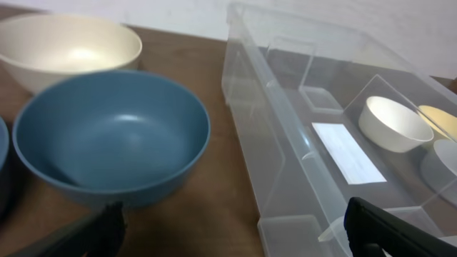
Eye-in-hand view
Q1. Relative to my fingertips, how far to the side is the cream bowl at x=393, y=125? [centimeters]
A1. right 25.0 cm

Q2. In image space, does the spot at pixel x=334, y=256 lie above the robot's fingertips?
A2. no

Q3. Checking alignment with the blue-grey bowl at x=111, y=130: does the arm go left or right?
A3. left

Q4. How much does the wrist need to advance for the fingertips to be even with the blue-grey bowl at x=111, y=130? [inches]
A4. 7.2 in

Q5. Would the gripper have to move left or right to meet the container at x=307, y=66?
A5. right

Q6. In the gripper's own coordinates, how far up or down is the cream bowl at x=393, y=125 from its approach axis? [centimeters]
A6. down 7.8 cm

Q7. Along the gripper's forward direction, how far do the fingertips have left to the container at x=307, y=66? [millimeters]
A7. 383 mm

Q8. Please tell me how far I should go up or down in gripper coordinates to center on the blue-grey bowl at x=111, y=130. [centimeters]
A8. down 5.6 cm

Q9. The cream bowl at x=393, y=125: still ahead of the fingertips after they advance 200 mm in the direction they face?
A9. yes

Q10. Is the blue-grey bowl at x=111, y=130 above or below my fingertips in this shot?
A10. above

